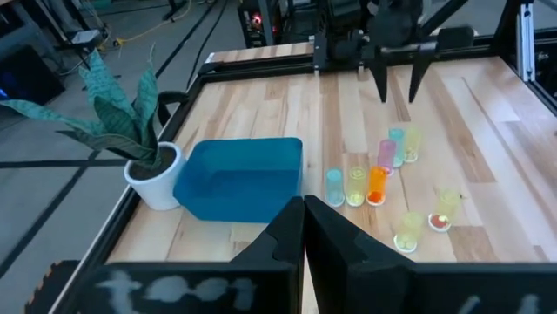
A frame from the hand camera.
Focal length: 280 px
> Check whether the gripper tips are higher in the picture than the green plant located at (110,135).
No.
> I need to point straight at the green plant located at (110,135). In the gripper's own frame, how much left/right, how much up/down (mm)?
Left by 217 mm / down by 33 mm.
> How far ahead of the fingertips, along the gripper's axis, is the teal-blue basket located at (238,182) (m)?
0.349 m.
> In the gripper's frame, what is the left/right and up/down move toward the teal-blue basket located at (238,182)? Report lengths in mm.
Left by 83 mm / down by 149 mm.
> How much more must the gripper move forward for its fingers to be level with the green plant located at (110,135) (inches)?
9.1 in.
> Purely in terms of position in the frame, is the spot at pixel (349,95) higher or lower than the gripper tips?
Higher.
